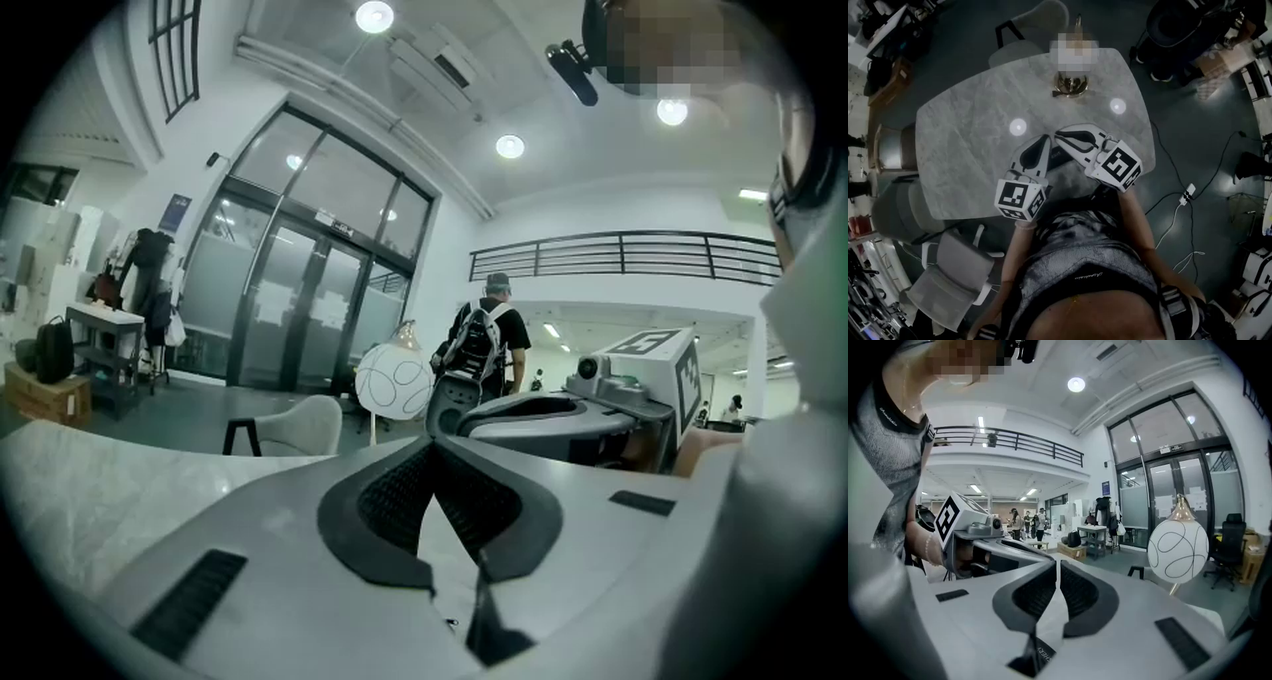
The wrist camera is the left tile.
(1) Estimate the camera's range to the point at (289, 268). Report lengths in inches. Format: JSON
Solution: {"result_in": 94.8}
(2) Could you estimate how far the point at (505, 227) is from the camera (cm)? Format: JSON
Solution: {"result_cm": 394.6}
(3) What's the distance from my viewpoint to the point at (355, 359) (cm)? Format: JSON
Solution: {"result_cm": 317.9}
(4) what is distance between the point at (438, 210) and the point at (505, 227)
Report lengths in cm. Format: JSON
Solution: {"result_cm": 151.5}
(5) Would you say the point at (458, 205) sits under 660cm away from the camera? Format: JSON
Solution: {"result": true}
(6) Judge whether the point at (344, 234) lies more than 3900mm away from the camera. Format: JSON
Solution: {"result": false}
